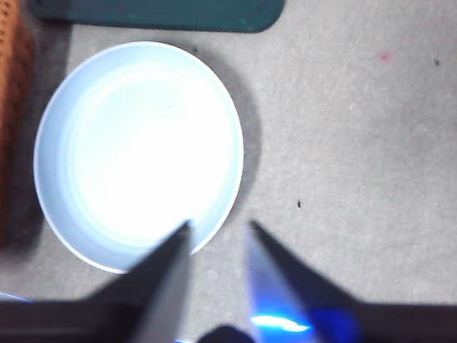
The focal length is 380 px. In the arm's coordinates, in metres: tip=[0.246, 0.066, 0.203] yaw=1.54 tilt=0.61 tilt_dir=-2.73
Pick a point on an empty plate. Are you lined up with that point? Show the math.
Empty plate: pixel (138, 151)
Spot straight below the gripper: (287, 231)
Gap right in the image ≈ -0.134 m
Gap up in the image ≈ 0.071 m
Image right, in the arm's axes = (cos(yaw), sin(yaw)) = (cos(1.54), sin(1.54)) = (0.031, 1.000)
Image up, in the arm's axes = (-sin(yaw), cos(yaw)) = (-1.000, 0.031)
Move = gap right * image right + gap up * image up = -0.134 * (0.031, 1.000) + 0.071 * (-1.000, 0.031) = (-0.075, -0.132) m
New position = tip + move = (0.246, 0.066) + (-0.075, -0.132) = (0.171, -0.066) m
Length of the move = sqrt((-0.075)^2 + (-0.132)^2) = 0.152 m
Lined up (within 0.02 m)? 0.152 >= 0.02, so no
